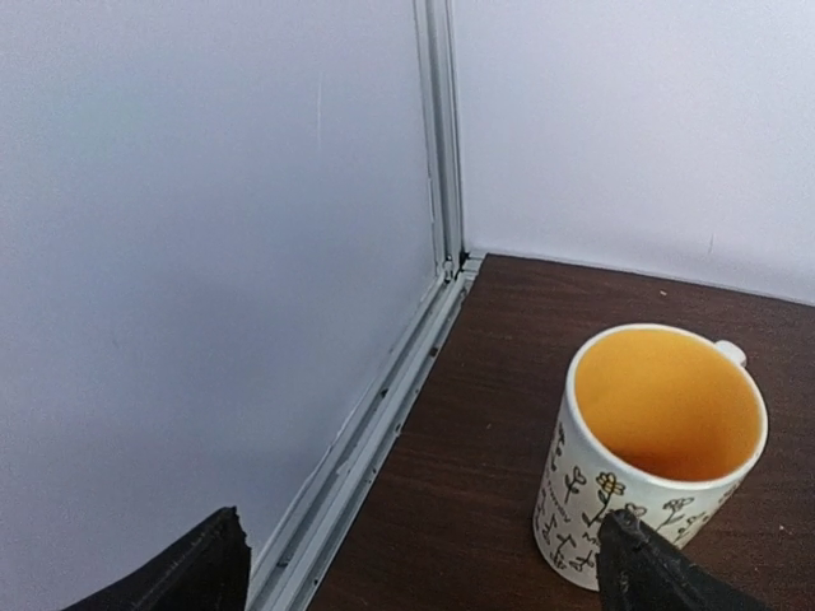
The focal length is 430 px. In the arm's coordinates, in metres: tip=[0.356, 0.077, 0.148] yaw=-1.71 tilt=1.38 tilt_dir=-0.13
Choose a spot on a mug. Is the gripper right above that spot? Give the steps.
Mug: pixel (660, 427)
Spot straight below the gripper: below the image
Offset right in the image ~ 0.117 m
Offset up in the image ~ 0.080 m
Image right, in the arm's axes = (cos(yaw), sin(yaw)) = (cos(-1.71), sin(-1.71)) = (-0.139, -0.990)
Image up, in the arm's axes = (-sin(yaw), cos(yaw)) = (0.990, -0.139)
Move = offset right * image right + offset up * image up = 0.117 * (-0.139, -0.990) + 0.080 * (0.990, -0.139) = (0.063, -0.127) m
Target = tip + move = (0.356, 0.077) + (0.063, -0.127) = (0.419, -0.050) m
Length of the move = sqrt(0.063**2 + (-0.127)**2) = 0.142 m
Lined up (within 0.02 m)? 0.142 >= 0.02, so no
